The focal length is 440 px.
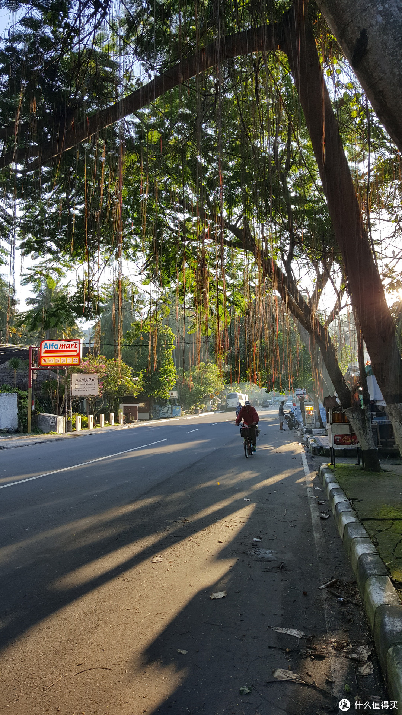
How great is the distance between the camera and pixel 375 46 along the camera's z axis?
195 centimetres

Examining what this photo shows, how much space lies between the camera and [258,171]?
4.48m

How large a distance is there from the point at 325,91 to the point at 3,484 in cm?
834

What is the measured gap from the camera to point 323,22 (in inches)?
155

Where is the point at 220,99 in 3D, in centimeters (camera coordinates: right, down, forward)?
(11, -147, 249)

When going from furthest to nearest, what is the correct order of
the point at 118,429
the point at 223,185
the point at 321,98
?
the point at 118,429, the point at 223,185, the point at 321,98

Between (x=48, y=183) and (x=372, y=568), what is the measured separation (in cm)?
516

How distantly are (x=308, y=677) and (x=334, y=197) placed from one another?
350 cm

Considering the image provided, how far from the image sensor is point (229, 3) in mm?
3520

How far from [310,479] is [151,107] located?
7514 millimetres

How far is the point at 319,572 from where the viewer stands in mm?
4090

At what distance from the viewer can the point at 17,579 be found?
3922mm

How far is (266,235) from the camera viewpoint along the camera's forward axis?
14.0 feet

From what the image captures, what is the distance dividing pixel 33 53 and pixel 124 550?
482 cm

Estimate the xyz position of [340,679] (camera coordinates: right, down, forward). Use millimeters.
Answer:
(793, 1823, 2480)

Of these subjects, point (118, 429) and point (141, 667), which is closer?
point (141, 667)

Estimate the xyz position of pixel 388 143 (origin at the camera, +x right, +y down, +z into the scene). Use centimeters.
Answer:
(242, -276, 564)

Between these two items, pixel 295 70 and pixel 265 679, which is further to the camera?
pixel 295 70

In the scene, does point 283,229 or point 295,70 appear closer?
point 295,70

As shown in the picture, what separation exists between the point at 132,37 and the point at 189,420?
38712mm

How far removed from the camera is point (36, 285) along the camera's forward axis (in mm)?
5781

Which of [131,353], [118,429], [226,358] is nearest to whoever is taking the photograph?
[226,358]

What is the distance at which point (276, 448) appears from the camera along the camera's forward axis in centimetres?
1591
